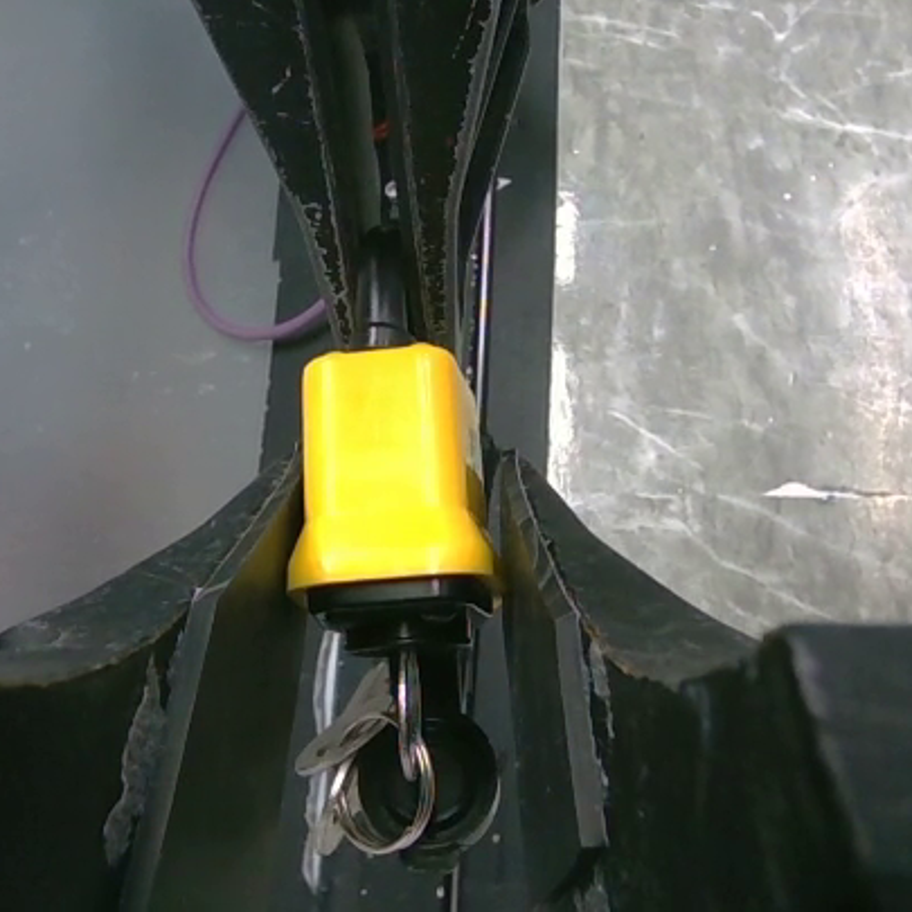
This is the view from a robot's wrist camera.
Measured sideways from the fingers, the position of the silver key at column 363, row 719 is 5mm to the left.
